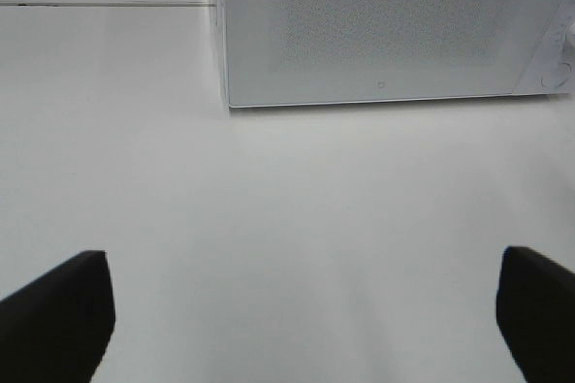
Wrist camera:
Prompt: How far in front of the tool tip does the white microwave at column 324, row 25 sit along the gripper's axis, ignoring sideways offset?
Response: 36.1 centimeters.

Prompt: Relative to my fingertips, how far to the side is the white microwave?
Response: Right by 2.0 centimeters.

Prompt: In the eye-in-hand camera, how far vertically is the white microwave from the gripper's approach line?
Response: Up by 3.0 centimeters.

